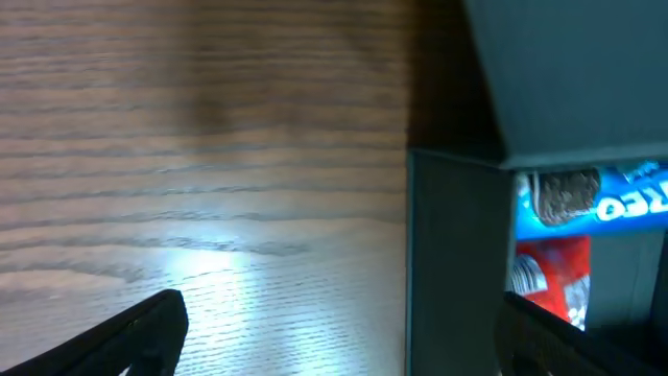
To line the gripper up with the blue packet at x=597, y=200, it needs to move 5in to the right.
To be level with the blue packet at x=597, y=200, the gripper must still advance 3in.
